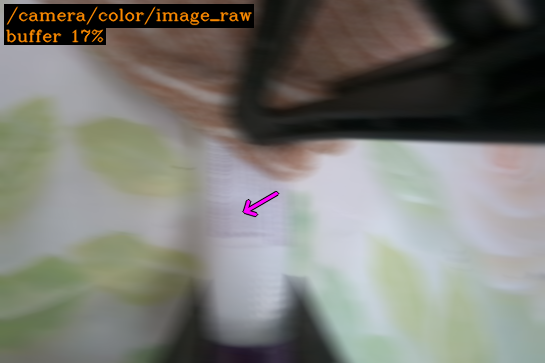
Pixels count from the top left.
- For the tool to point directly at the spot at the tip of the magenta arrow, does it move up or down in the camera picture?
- Up
